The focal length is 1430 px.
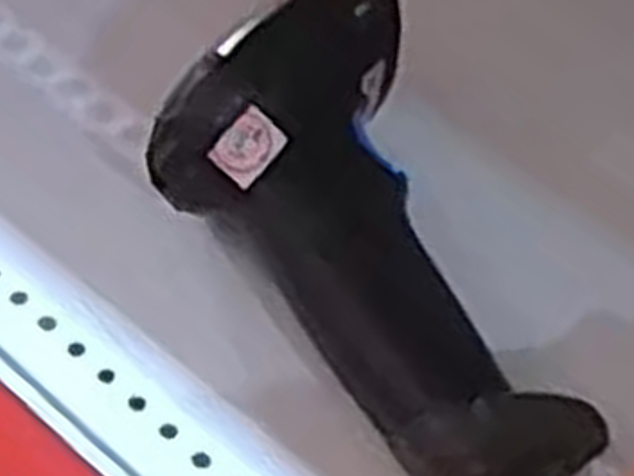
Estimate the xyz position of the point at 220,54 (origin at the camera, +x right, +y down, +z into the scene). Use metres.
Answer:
(-0.028, -0.054, 0.420)

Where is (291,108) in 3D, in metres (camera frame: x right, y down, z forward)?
(-0.007, -0.038, 0.420)

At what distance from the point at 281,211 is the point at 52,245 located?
47.8 cm

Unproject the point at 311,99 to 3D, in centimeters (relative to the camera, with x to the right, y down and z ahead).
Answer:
(-0.2, -4.1, 42.2)

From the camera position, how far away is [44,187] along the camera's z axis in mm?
853

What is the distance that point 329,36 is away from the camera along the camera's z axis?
43.1 cm

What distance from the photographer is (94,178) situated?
34.06 inches

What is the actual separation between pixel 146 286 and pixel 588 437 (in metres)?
0.548

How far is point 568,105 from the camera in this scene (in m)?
0.778

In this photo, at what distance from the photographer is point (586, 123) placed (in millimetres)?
773

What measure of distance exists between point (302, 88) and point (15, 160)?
1.470 ft

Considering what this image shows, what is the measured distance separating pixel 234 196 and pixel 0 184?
450mm

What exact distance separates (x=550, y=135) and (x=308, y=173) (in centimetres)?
38.9

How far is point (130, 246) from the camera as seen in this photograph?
89.3 cm

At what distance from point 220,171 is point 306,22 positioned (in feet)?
0.179

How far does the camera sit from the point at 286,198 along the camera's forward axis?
0.417m

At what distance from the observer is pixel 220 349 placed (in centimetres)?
93.4

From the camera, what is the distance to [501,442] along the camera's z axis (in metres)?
0.376
